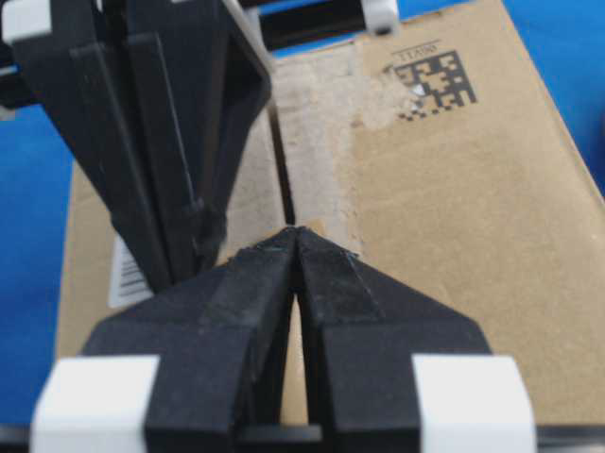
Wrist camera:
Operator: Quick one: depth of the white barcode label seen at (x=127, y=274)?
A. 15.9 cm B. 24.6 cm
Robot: B. 24.6 cm
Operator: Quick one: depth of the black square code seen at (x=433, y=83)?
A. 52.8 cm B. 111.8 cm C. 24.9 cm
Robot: C. 24.9 cm
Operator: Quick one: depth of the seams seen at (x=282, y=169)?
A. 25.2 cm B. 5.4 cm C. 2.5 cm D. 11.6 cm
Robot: A. 25.2 cm
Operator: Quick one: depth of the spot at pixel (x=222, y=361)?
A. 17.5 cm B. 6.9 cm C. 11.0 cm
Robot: B. 6.9 cm
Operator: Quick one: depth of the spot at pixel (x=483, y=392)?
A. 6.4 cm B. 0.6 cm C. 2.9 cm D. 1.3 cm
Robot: A. 6.4 cm
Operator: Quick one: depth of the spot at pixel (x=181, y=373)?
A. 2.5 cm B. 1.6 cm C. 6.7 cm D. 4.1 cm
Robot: C. 6.7 cm
